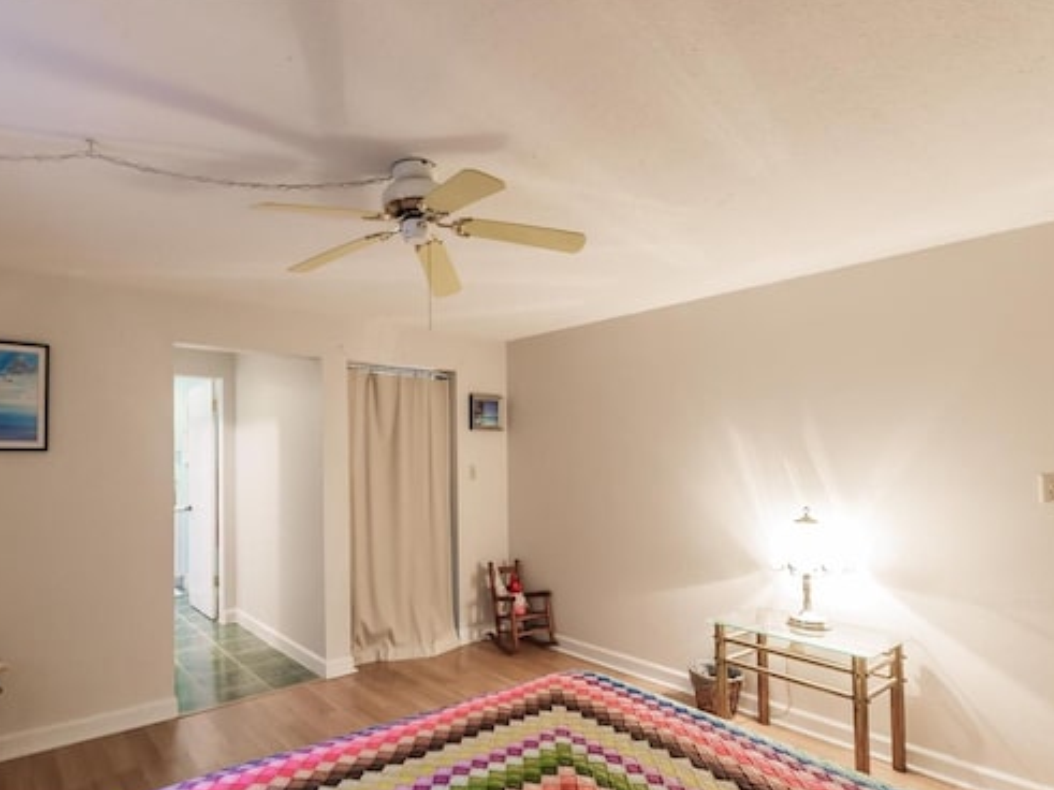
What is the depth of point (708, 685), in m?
3.396
